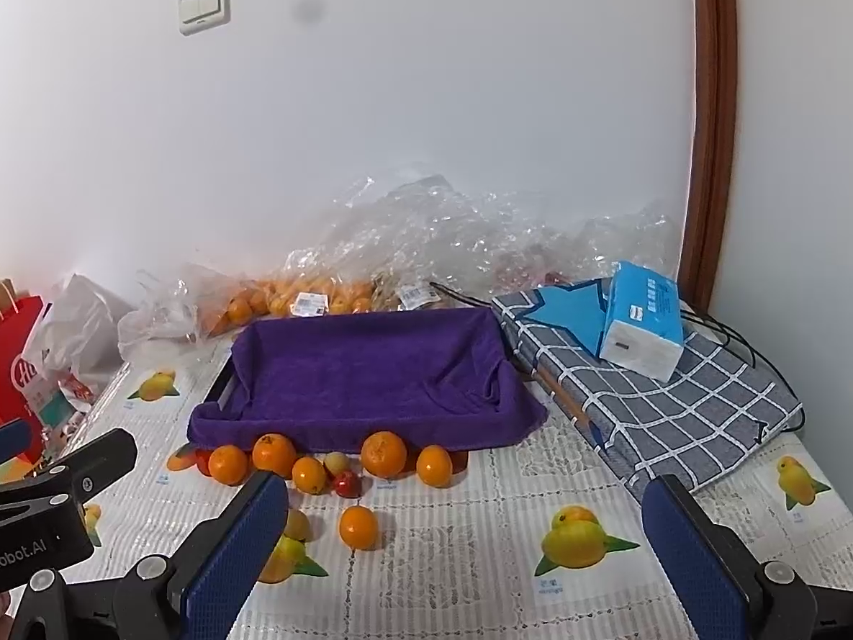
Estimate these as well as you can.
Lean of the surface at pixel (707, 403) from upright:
77°
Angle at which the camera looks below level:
30°
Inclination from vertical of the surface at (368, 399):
88°
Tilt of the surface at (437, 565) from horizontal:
0°
